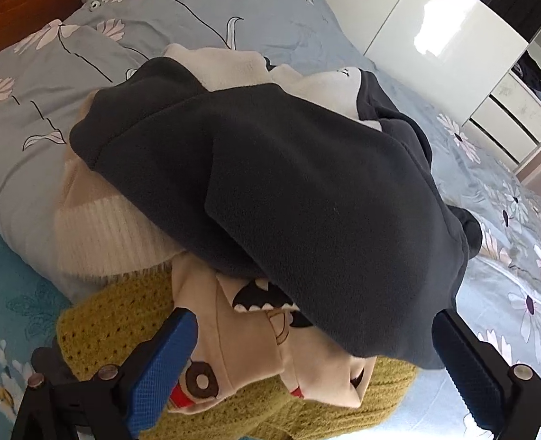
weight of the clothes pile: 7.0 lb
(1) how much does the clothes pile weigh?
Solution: 7.0 lb
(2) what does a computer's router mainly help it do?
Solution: connect to a network or the internet
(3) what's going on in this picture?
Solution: a messy pile of dark grey, cream, beige and mustard clothes sits on floral bedding, with two gripper fingers reaching in from the bottom.
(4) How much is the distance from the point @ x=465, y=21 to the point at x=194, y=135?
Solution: That's roughly 135.2 centimeters.
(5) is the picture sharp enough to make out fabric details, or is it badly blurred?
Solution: it's fairly sharp, with the fabric folds and knit texture easy to make out.
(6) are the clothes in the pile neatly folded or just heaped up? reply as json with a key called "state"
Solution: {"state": "heaped up"}
